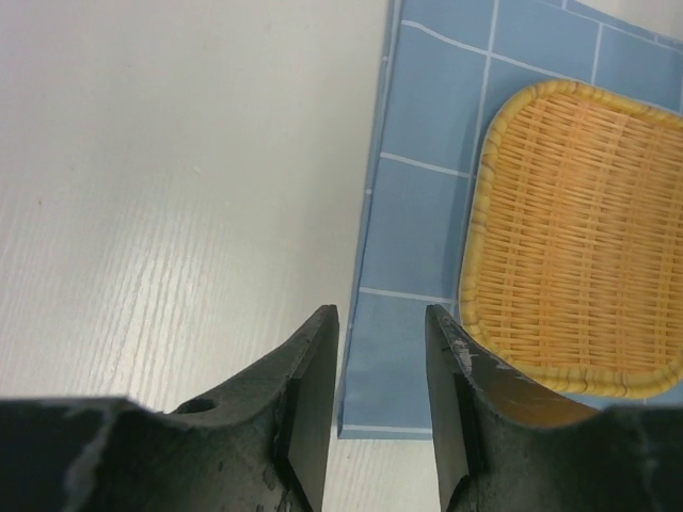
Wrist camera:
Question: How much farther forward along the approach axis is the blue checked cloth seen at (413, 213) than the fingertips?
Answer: That'd be 12.3 cm.

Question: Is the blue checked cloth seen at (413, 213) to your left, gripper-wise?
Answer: Nope.

